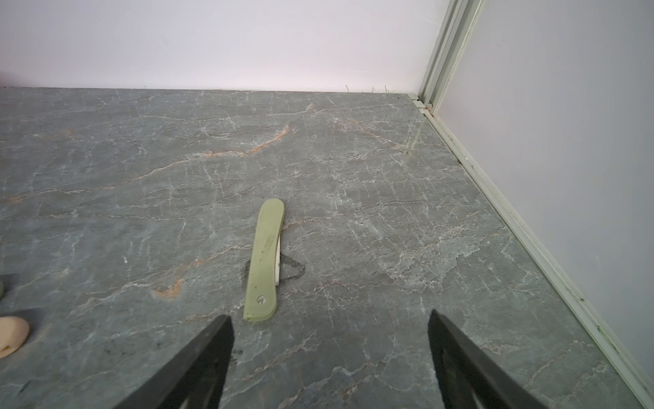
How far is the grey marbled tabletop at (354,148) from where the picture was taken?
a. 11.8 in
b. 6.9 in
a
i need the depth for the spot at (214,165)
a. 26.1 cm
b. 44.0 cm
a
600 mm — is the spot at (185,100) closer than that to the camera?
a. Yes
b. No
a
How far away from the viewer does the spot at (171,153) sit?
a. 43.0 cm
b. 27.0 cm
b
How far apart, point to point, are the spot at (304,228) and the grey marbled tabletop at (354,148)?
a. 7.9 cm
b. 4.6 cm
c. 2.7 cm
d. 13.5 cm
d
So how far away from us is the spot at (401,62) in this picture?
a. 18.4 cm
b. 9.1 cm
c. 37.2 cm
c
